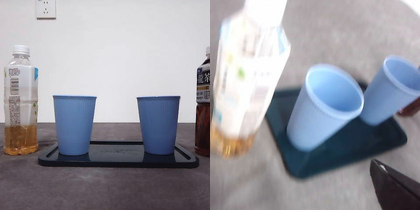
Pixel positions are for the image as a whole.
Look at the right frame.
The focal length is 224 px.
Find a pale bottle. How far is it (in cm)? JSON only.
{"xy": [249, 78], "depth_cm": 20.0}
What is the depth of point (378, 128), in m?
0.455
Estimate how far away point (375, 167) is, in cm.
11.3
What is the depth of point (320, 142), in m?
0.348
